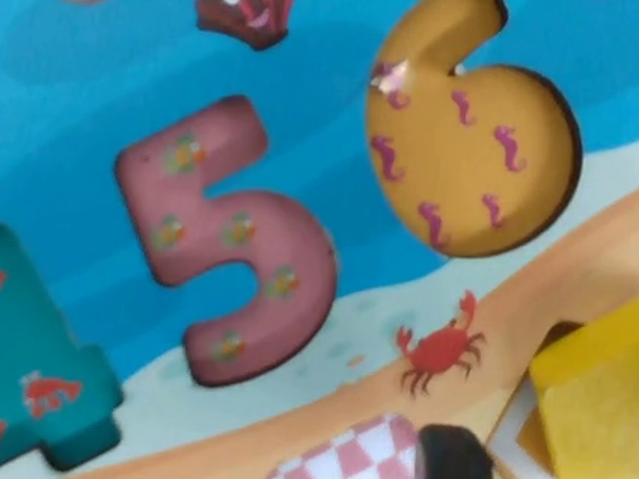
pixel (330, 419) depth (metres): 0.15
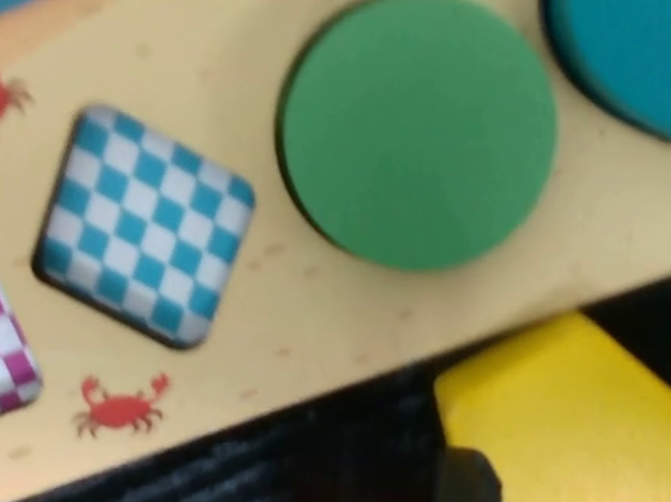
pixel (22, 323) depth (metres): 0.14
